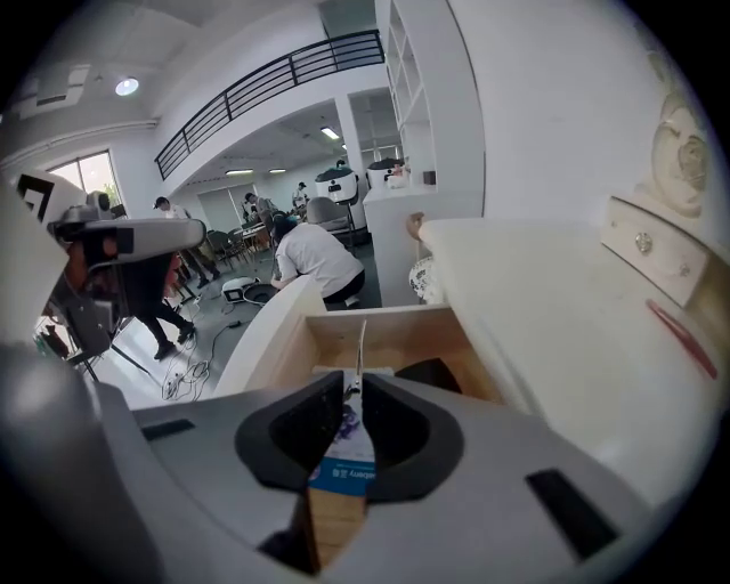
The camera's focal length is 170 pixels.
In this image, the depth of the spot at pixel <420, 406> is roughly 64 millimeters.
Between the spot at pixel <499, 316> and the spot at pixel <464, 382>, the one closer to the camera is the spot at pixel <499, 316>.
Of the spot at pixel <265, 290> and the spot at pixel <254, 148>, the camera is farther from the spot at pixel <254, 148>.
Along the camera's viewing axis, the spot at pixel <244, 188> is 3772 millimeters out.
